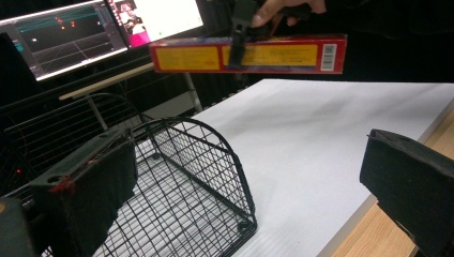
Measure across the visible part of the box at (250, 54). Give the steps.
Physical size ≈ 33.2 cm
Edge pixels: (151, 54), (344, 54)
Size in pixels = 344 - 151 = 193 px
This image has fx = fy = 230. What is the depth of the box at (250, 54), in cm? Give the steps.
Distance = focal length · physical size / size in pixels = 230 · 33.2 / 193 = 39.6 cm
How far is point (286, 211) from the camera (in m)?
0.274
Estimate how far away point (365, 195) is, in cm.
26.0
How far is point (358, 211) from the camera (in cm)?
24.8
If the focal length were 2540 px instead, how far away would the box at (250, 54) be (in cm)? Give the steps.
Distance = focal length · physical size / size in pixels = 2540 · 33.2 / 193 = 436.9 cm
